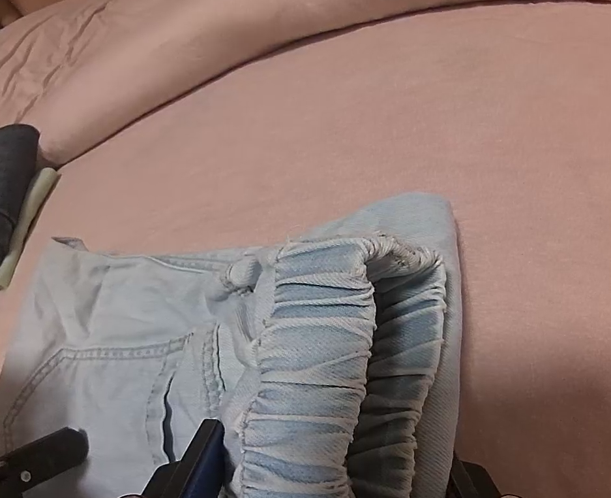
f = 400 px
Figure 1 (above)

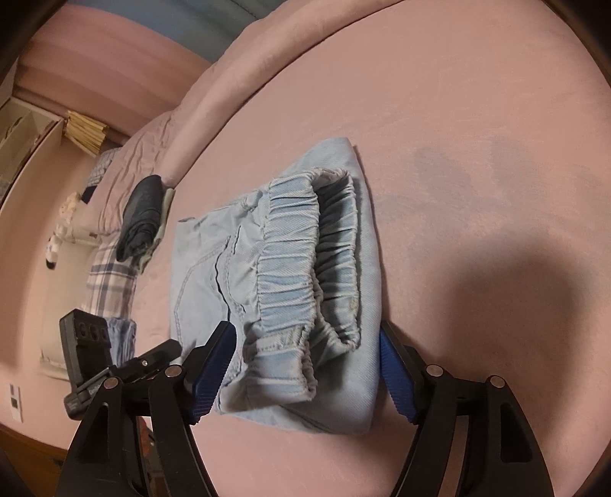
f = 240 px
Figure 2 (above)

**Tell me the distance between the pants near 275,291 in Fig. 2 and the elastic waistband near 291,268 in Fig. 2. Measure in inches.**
roughly 0.5 in

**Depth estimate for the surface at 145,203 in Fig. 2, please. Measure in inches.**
roughly 18.2 in

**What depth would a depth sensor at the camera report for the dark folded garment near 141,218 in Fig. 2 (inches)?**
roughly 17.5 in

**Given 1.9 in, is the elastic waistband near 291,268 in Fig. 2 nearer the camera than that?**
no

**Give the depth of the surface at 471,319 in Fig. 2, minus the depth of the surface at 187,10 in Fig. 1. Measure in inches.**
-10.4 in

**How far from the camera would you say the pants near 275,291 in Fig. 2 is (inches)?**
roughly 4.1 in

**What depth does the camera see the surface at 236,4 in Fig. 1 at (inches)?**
roughly 12.4 in

